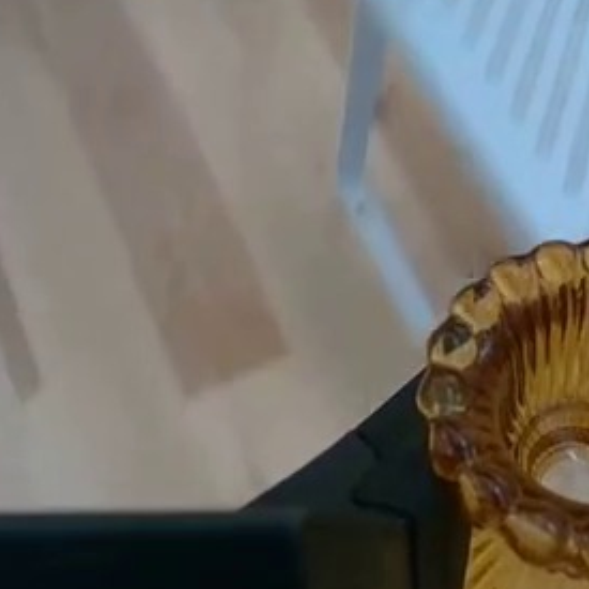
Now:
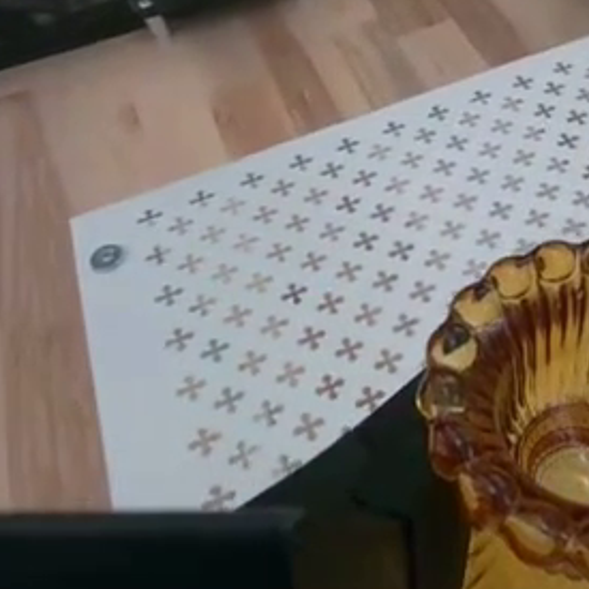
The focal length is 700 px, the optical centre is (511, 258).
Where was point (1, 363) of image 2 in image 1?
[67, 109]
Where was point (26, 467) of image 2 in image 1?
[128, 211]
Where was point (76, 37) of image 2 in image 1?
out of view
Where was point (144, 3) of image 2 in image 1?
out of view
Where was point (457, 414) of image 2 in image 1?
on the gripper
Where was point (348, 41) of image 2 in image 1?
out of view
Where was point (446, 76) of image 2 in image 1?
out of view
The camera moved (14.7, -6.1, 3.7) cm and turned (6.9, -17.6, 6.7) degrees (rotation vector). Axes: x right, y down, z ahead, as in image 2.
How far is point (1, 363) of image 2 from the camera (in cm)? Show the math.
Match in image 1: (67, 109)
Lens distortion: too large to triangulate
Depth ≈ 34.1 cm
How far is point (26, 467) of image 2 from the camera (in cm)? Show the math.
Match in image 1: (128, 211)
Lens distortion: small
Corrected for the turn = (128, 211) rotated by (-6.9, 17.6, -6.7) degrees = (375, 325)
Shift in x = 375 - 26 = 349 px
Pixels from centre = 375 - 511 = -136 px
Depth = (focal length · move right - pixels from centre · move ahead) / shift = (700 · 14.7 - (-136) · 3.7) / 349 = (10290 - (-503.2)) / 349 = 10793.2 / 349 = 30.9 cm
